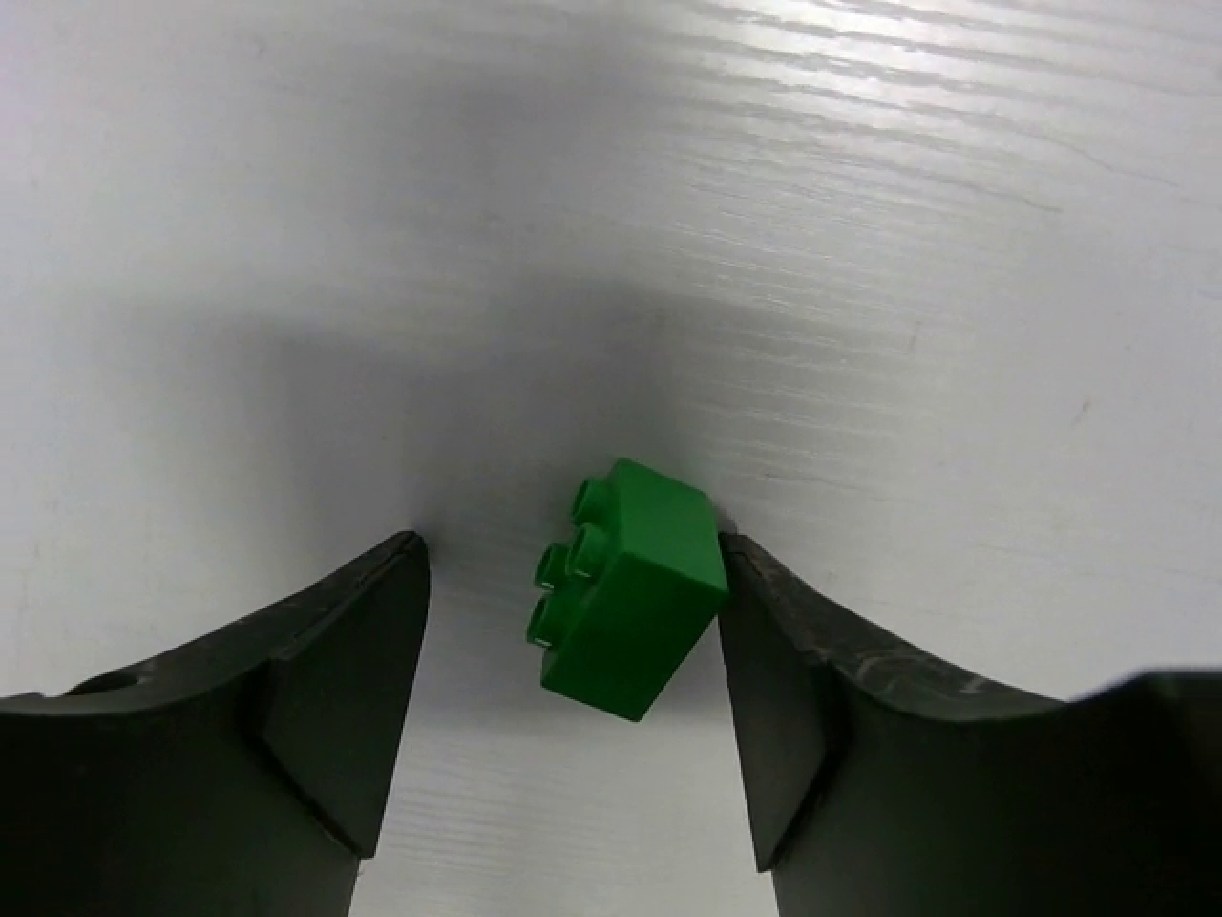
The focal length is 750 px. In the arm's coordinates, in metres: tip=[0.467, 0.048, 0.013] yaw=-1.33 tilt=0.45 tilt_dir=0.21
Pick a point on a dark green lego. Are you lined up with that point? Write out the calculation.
Dark green lego: at (638, 587)
Spot straight below the gripper: (569, 550)
Gap right in the picture ≈ 0.012 m
Gap up in the picture ≈ 0.011 m, ignoring height (the point only appears below the landing spot because of the viewpoint)
Picture right, in the arm's axes = (cos(yaw), sin(yaw)) = (cos(-1.33), sin(-1.33)) = (0.238, -0.971)
Picture up, in the arm's axes = (-sin(yaw), cos(yaw)) = (0.971, 0.238)
Move = gap right · picture right + gap up · picture up = 0.012 · (0.238, -0.971) + 0.011 · (0.971, 0.238) = (0.014, -0.009) m
Goal = tip + move = (0.467, 0.048) + (0.014, -0.009) = (0.481, 0.039) m
Length of the move = √(0.014² + (-0.009)²) = 0.017 m
Lined up (within 0.02 m)? 0.017 < 0.02, so yes
